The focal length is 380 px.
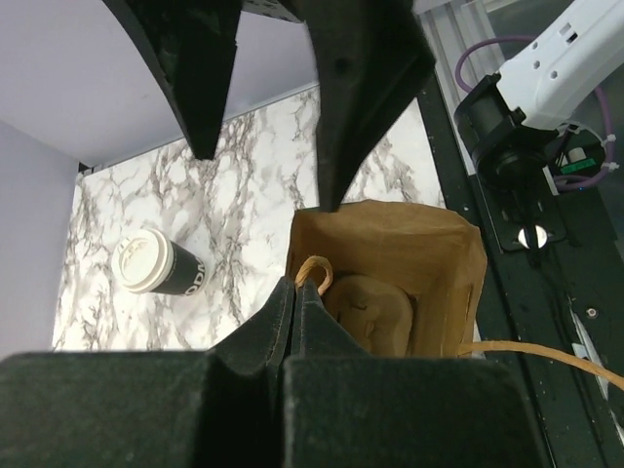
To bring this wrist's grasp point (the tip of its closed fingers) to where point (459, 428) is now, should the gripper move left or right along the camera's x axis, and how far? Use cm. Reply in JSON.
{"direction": "right", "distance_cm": 1.8}

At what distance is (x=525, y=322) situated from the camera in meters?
0.42

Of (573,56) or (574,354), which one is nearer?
(573,56)

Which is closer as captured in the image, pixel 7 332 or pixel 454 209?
pixel 454 209

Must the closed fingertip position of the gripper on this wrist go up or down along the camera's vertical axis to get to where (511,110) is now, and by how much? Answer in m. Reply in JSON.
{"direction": "up", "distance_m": 0.133}

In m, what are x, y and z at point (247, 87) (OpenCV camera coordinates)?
(-0.120, -0.270, 0.678)

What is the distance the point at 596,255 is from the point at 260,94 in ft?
1.83

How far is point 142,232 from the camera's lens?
0.51m

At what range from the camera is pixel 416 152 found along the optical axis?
20.83 inches

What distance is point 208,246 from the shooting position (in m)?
0.61

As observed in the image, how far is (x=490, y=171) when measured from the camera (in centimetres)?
38.6

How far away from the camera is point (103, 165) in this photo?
0.81 meters

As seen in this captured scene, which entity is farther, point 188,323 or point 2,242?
point 2,242

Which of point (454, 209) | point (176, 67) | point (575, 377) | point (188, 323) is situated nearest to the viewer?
point (176, 67)

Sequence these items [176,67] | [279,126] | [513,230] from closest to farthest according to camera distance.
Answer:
[176,67], [513,230], [279,126]

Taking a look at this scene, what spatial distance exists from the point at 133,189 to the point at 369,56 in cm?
71.3

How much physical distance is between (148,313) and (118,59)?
40.7cm

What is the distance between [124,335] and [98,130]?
406 mm

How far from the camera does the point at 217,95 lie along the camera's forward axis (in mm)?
203

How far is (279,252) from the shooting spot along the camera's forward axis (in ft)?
1.84

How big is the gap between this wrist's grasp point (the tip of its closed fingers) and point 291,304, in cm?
3.6

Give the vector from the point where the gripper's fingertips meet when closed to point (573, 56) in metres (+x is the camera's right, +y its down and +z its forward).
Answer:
(0.204, -0.158, 0.139)

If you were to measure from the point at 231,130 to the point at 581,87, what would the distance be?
526mm

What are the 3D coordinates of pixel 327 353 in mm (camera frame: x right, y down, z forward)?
(3, 23, 78)

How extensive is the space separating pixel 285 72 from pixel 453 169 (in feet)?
1.12

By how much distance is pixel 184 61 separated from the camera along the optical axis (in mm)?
176

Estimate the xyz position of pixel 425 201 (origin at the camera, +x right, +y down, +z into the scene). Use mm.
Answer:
(146, -49, 503)
